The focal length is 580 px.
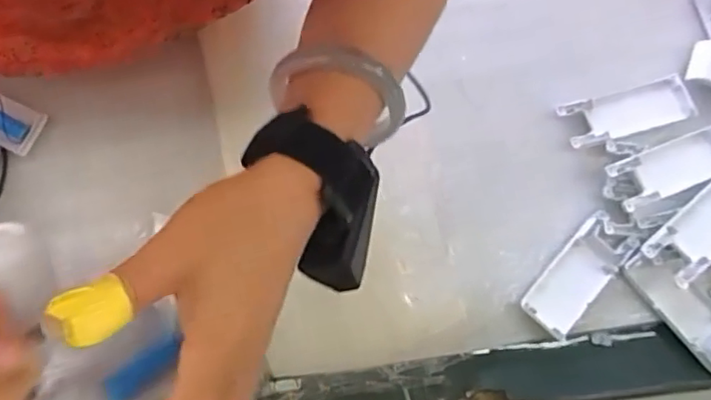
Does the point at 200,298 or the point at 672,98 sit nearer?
the point at 200,298

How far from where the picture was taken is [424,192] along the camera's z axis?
0.485 metres

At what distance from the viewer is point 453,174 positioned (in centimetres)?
49.1

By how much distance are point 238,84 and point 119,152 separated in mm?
120

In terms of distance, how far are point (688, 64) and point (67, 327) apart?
543mm

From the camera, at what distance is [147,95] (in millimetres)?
475

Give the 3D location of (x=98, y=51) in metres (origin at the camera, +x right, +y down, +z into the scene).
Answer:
(-0.148, -0.085, 0.308)

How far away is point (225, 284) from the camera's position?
0.232m

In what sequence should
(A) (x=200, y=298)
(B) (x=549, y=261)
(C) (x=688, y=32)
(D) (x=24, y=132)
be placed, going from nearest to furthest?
(A) (x=200, y=298) < (D) (x=24, y=132) < (B) (x=549, y=261) < (C) (x=688, y=32)

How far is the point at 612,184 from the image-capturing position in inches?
20.11

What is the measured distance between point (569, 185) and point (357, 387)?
23.8cm

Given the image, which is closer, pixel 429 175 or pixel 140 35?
pixel 140 35

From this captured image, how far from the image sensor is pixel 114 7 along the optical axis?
284 mm

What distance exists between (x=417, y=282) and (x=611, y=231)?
16.2 cm

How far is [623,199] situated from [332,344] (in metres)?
0.261

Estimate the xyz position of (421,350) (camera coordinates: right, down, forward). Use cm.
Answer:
(4.6, 11.5, 46.8)

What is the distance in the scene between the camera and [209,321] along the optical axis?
22.8 cm

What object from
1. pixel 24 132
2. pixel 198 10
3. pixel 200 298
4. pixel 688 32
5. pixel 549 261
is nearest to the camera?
pixel 200 298

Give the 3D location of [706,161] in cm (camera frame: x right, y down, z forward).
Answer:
(27.4, -3.2, 52.0)

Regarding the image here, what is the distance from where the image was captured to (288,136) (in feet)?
0.874

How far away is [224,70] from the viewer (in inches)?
18.39

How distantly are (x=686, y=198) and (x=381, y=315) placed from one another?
0.852 feet

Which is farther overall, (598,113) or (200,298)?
(598,113)
